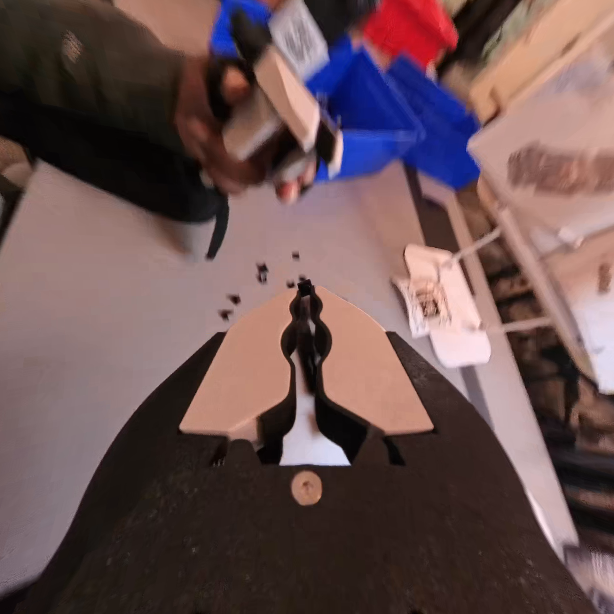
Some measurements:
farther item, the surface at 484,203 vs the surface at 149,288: surface at 484,203
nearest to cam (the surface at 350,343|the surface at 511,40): surface at 350,343
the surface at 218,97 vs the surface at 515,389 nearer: surface at 218,97
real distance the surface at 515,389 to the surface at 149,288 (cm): 62.4
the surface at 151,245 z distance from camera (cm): 25.7
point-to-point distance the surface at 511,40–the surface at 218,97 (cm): 628.0
